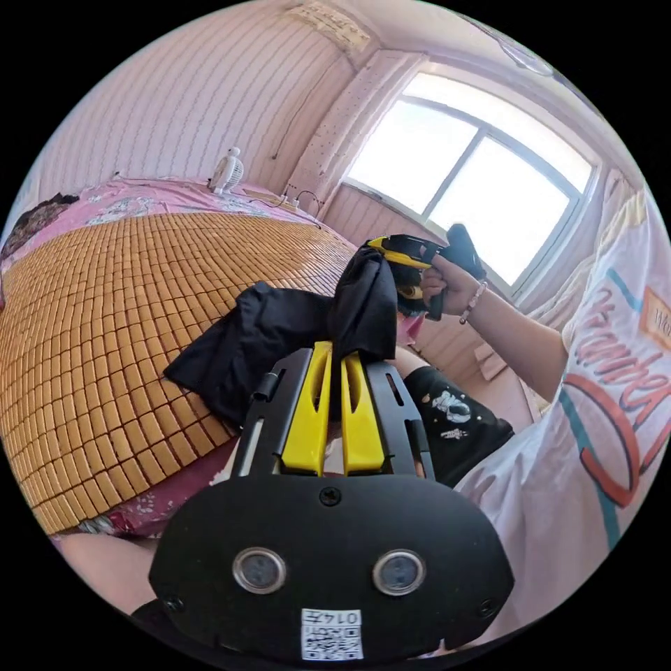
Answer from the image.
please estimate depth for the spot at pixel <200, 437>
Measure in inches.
7.8
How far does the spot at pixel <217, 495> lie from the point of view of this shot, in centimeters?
4.1
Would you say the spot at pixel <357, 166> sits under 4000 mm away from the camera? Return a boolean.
True
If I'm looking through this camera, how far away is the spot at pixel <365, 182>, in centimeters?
168.2
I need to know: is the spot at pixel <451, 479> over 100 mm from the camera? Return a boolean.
True
